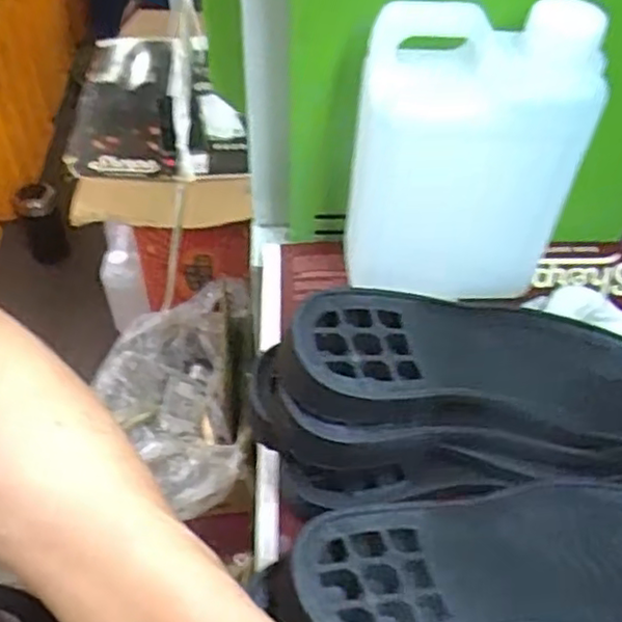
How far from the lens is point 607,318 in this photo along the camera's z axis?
0.47 meters

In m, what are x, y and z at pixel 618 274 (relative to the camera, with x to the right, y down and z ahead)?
(0.231, -0.027, 0.533)

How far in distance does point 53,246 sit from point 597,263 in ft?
4.29

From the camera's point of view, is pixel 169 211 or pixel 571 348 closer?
pixel 571 348

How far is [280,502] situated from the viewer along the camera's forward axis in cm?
39.8

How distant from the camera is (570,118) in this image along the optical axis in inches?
15.51

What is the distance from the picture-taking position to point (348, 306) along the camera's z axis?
36.0 centimetres

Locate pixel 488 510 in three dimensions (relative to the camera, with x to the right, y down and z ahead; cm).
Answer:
(8.6, 9.6, 33.8)

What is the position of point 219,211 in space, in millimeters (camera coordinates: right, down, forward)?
(-145, -158, 1144)

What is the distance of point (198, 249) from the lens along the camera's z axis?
129.3cm

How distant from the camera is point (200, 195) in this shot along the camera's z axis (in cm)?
118.3

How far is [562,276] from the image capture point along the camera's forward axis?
21.12 inches

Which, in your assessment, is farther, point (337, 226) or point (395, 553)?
point (337, 226)

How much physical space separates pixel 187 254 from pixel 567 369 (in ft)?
3.23

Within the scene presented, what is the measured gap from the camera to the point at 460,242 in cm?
47.8

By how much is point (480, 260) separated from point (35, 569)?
1.103 feet

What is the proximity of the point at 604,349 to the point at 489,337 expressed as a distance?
0.08m

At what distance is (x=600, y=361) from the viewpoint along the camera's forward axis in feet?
1.37

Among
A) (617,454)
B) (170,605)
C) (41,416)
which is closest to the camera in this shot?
(170,605)

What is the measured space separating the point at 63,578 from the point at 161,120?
3.935 ft

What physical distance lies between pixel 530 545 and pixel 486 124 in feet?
0.73

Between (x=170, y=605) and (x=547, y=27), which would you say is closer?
(x=170, y=605)

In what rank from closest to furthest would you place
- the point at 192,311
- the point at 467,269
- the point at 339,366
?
the point at 339,366
the point at 467,269
the point at 192,311
